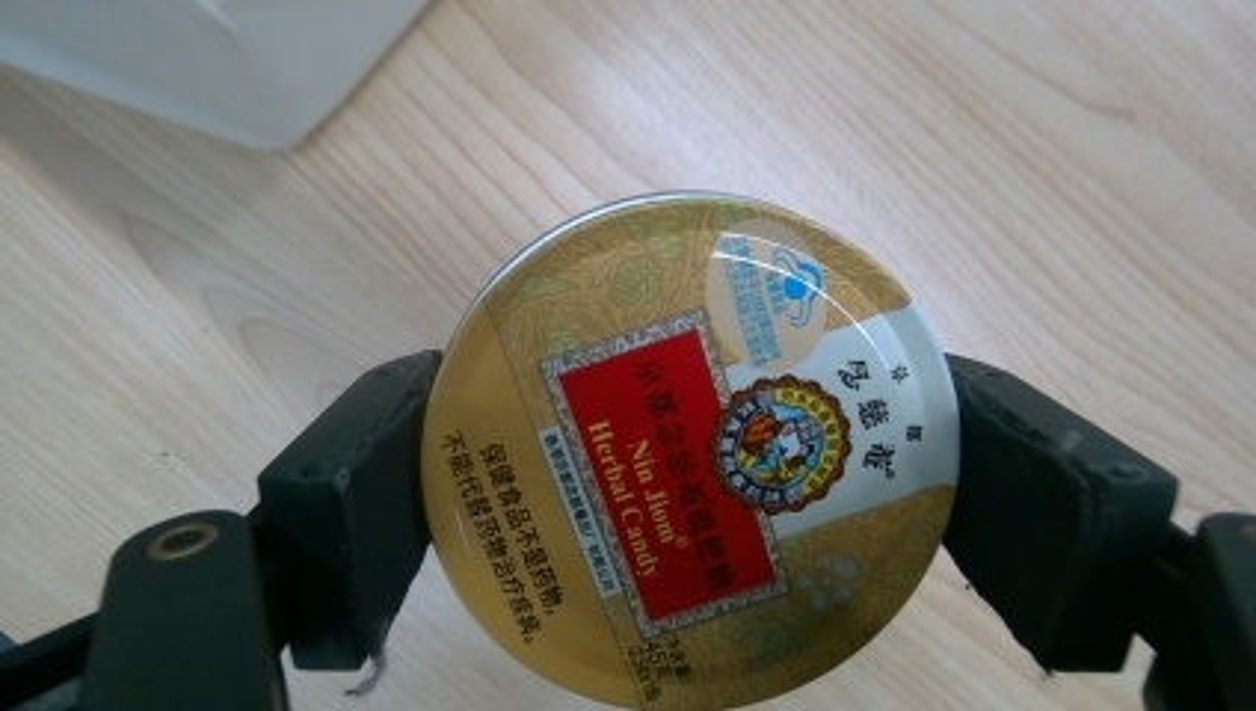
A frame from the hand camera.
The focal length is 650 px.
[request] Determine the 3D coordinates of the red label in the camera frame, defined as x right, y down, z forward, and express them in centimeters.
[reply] (0.2, 0.5, 7.6)
